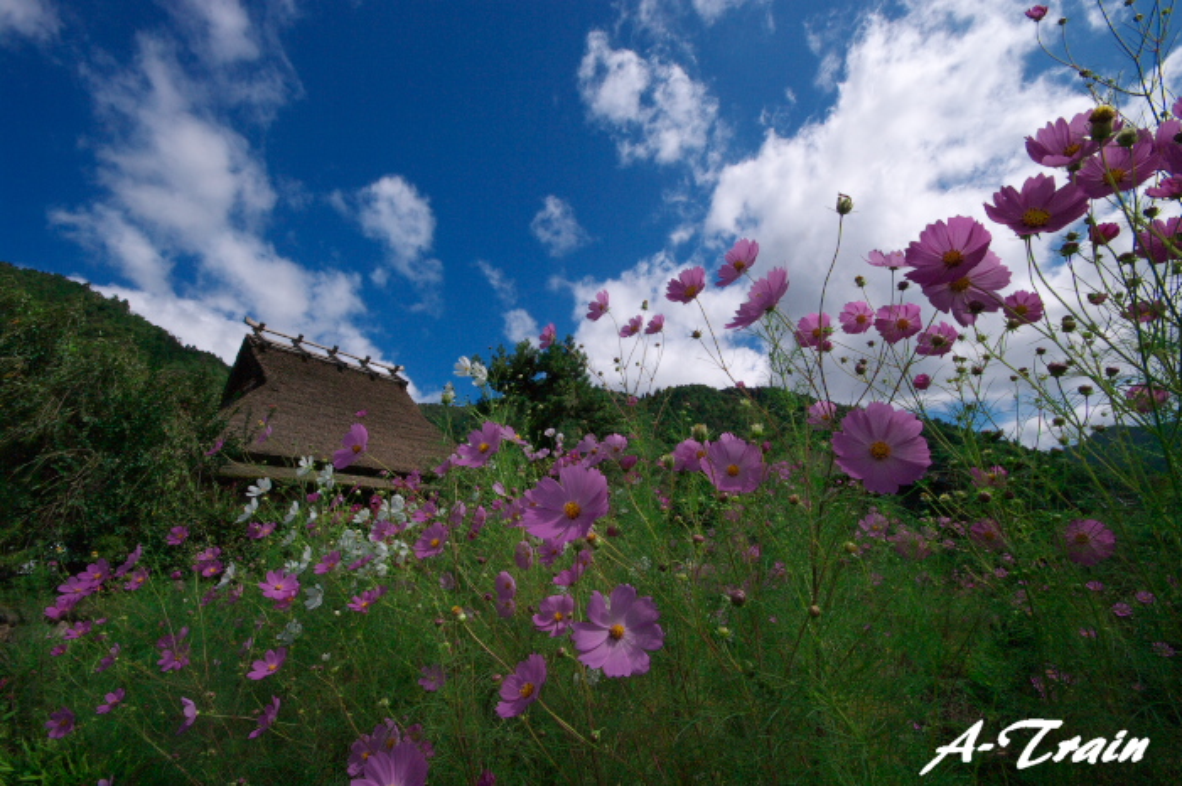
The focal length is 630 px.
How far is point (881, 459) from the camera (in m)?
0.455
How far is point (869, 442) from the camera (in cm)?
45.7
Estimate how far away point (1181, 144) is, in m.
0.460
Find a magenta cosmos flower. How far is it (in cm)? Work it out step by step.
Pixel: (1037, 206)
Endpoints: (985, 211), (1086, 203)
Apparent span = sqrt((1086 - 985)^2 + (211 - 203)^2) = 101 px
Real span ≈ 7.5 cm
Distance from the camera = focal length * real span / apparent span = 630 * 7.5 / 101 = 46.8 cm
